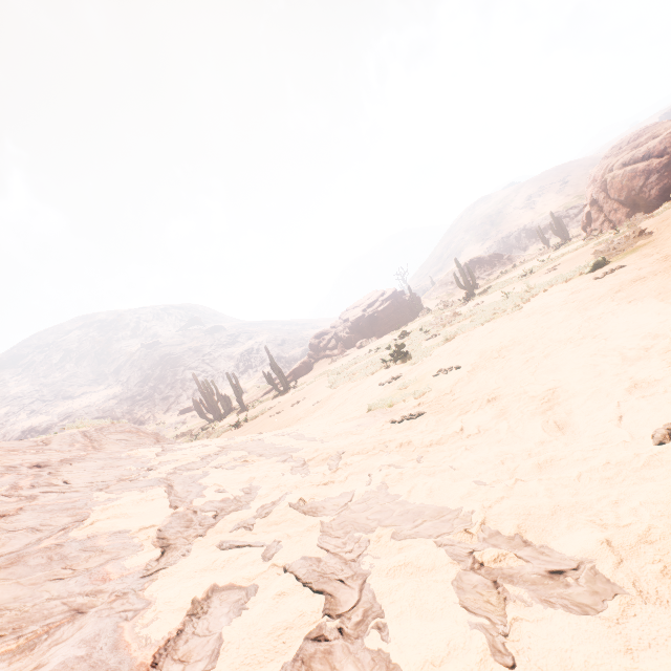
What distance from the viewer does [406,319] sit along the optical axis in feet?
117

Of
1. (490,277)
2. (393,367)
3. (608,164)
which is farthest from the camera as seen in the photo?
(490,277)

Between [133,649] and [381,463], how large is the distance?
219 cm

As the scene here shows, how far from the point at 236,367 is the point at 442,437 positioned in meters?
67.4

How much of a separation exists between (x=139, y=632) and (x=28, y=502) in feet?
6.30

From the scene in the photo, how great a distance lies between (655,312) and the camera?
427cm

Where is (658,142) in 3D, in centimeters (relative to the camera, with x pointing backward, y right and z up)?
(-1659, 1600, 957)

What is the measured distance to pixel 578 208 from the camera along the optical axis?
5522 centimetres

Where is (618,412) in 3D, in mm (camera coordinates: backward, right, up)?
(-2564, 2160, -589)

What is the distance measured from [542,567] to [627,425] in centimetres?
182

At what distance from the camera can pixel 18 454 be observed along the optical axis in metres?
4.26

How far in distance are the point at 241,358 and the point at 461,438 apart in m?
68.3

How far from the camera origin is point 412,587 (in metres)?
1.10

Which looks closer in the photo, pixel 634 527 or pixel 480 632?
pixel 480 632

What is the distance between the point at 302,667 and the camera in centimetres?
83

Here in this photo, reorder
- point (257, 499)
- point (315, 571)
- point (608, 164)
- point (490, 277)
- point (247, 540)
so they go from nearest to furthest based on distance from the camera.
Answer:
1. point (315, 571)
2. point (247, 540)
3. point (257, 499)
4. point (608, 164)
5. point (490, 277)

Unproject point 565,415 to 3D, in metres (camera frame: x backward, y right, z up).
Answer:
(-2.90, 1.99, -0.69)

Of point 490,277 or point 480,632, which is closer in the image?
point 480,632

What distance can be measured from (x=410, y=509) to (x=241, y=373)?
66878 millimetres

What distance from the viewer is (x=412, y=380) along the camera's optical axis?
757 centimetres

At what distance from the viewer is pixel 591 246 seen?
16.1 meters

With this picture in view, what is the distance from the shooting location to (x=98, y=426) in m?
7.35
